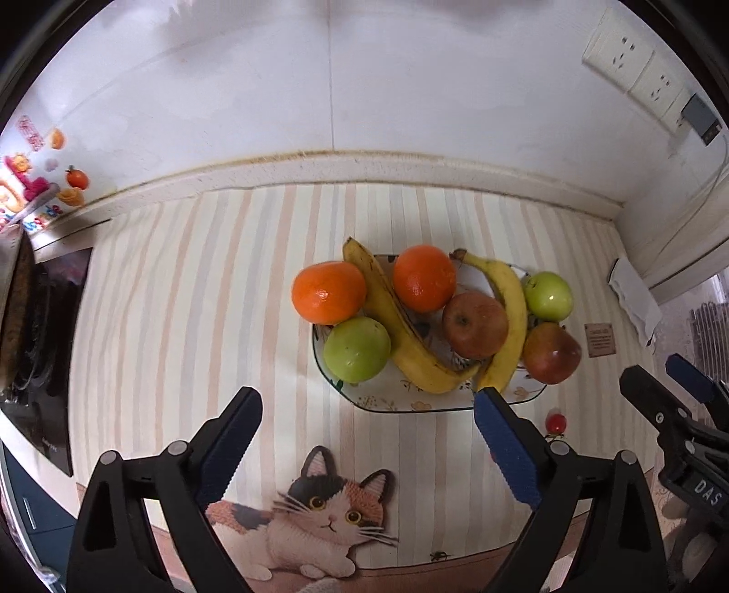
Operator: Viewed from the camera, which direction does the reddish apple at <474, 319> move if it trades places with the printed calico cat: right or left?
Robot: left
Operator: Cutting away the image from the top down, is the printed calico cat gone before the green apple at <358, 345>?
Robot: no
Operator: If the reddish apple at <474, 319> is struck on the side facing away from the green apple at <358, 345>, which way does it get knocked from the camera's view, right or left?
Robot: left
